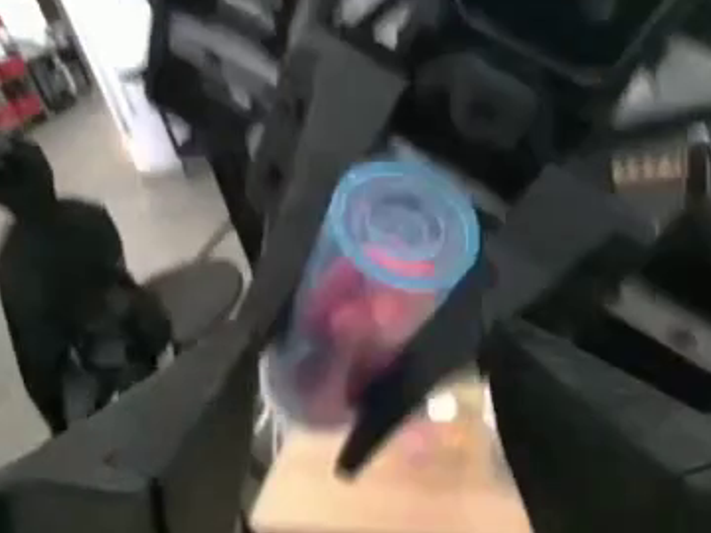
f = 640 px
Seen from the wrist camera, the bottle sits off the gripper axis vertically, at 0.02m up.
